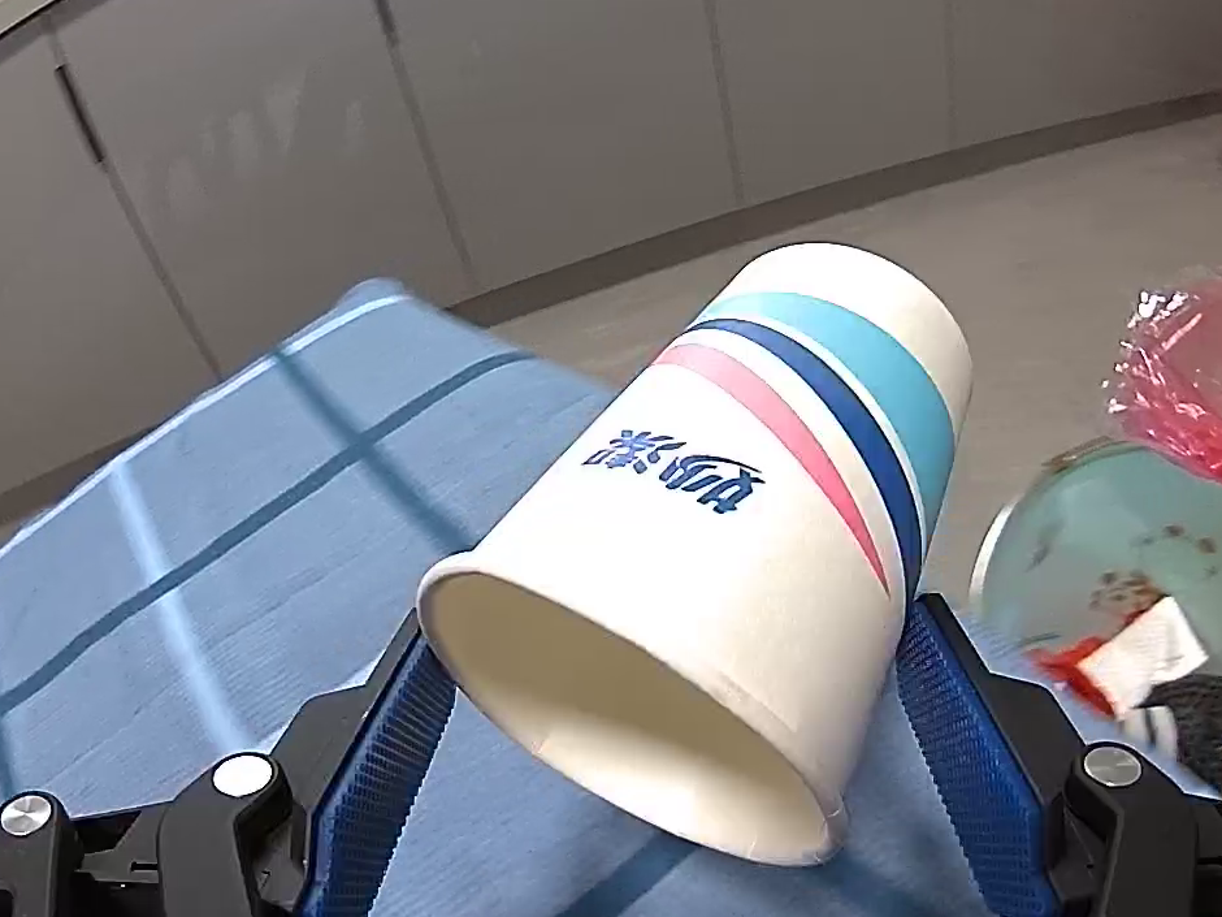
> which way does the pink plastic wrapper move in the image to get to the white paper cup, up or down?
Down
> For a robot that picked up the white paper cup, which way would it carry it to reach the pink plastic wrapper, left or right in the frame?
Right
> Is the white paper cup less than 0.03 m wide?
Nope
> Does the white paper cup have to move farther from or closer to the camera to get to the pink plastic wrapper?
Farther
